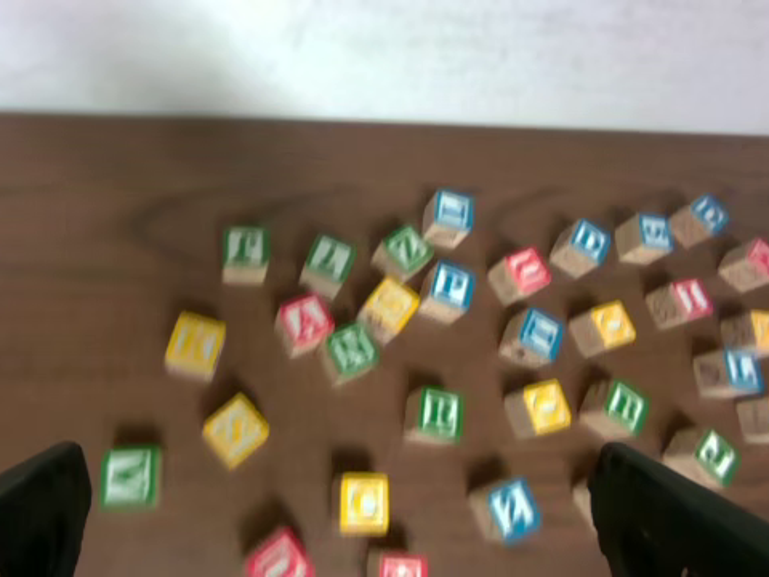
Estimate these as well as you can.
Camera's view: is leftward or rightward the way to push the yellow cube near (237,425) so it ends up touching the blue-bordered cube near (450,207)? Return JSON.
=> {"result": "rightward"}
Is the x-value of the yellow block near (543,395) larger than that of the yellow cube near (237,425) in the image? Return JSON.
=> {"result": "yes"}
